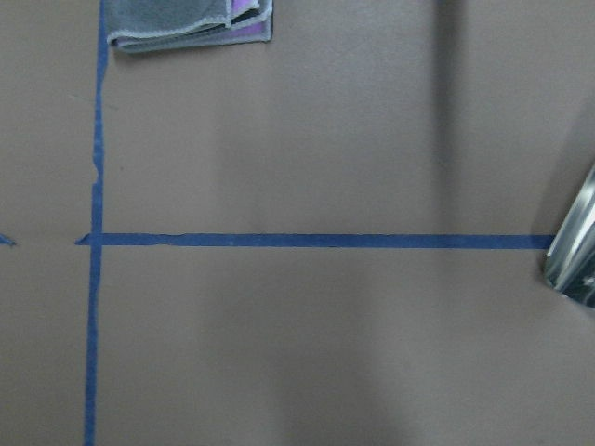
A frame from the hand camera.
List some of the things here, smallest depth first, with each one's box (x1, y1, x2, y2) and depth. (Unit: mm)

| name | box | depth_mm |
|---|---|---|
| shiny metal cylinder | [545, 166, 595, 308] | 288 |
| blue tape | [101, 233, 554, 249] | 320 |
| gray folded cloth | [105, 0, 272, 53] | 331 |
| blue tape | [84, 0, 108, 446] | 350 |

